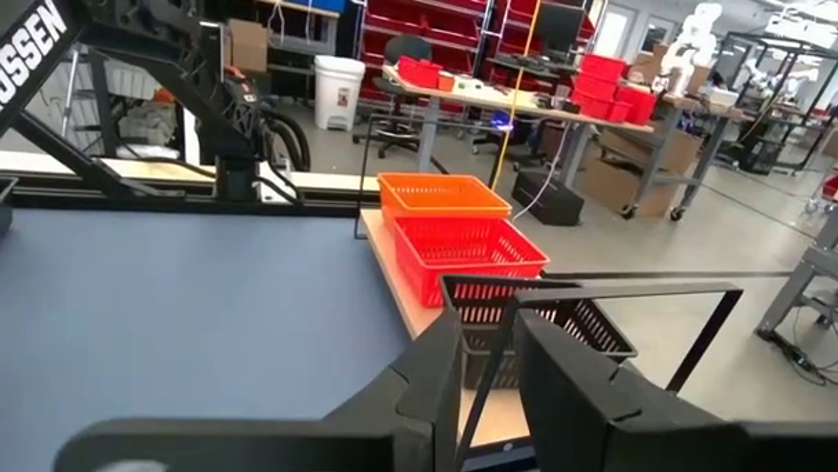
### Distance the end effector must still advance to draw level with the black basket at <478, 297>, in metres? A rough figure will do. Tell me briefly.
0.30m along the approach axis.

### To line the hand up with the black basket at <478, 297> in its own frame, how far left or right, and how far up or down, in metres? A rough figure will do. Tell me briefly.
Move 0.02m right and 0.14m down.

